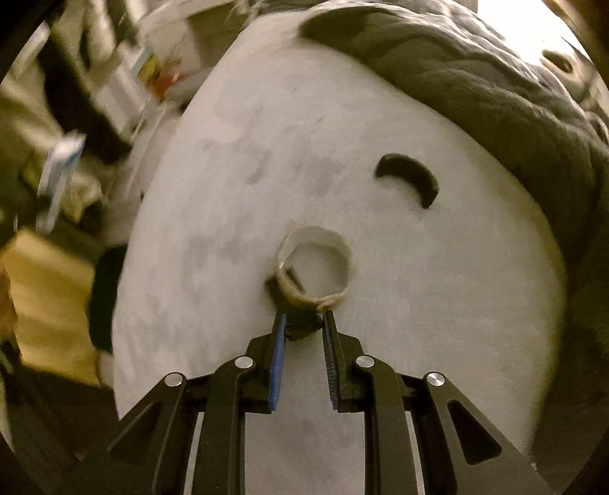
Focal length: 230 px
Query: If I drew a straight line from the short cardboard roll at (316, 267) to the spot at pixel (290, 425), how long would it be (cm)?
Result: 10.2
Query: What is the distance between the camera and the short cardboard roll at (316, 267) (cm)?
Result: 15.0
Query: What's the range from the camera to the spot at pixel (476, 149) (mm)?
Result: 175
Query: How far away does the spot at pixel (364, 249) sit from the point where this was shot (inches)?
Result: 6.0
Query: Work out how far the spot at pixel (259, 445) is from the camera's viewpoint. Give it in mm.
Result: 108
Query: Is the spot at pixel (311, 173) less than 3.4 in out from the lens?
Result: no
